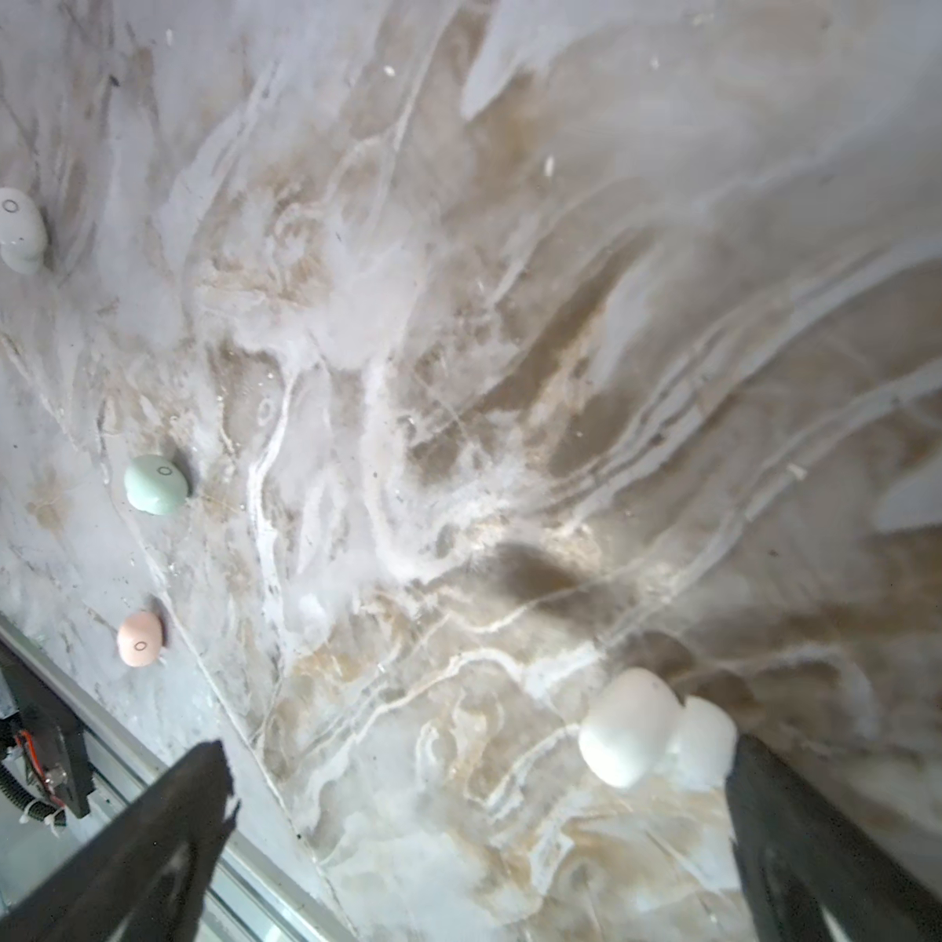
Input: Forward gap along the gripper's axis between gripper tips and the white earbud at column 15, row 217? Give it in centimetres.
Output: 14.2 cm more.
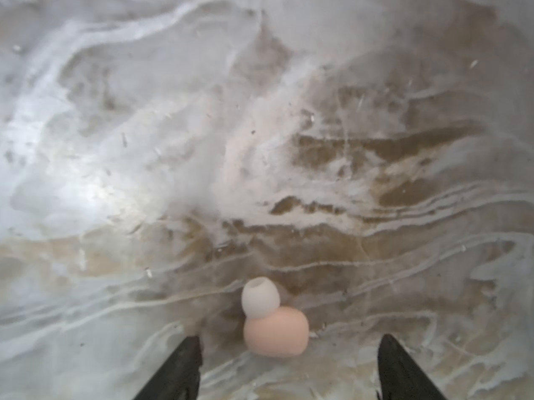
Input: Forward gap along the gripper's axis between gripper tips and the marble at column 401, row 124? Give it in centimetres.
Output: 3.0 cm more.
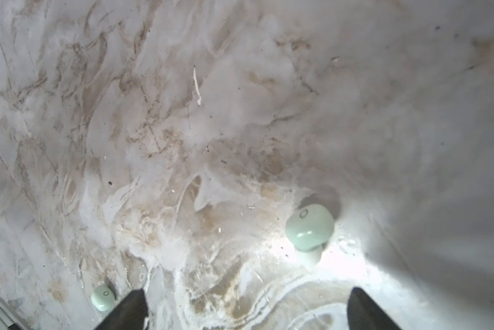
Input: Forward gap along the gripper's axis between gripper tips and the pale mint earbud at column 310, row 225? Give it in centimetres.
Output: 2.6 cm more.
